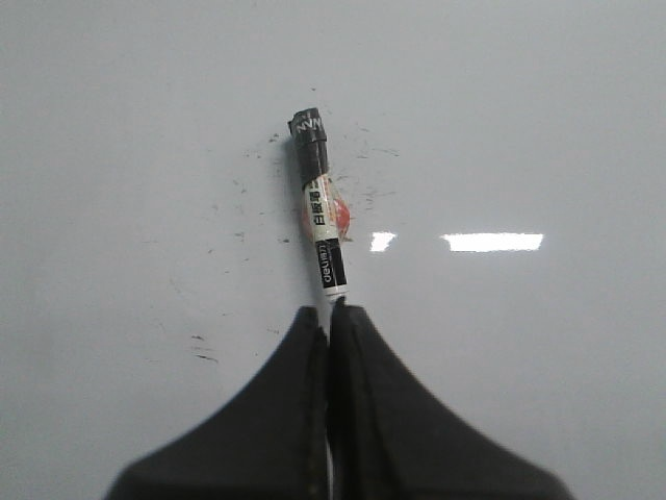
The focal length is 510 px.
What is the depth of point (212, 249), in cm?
32.3
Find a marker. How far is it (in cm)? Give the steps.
Location: (306, 127)
Edge pixels: (304, 110), (341, 295)
Apparent size = √((341 − 304)² + (295 − 110)²) = 189 px
True size ≈ 11.1 cm
Distance from the camera = focal length × true size / apparent size = 510 × 11.1 / 189 = 30.0 cm
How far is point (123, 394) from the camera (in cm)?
31.5
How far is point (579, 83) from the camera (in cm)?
33.2
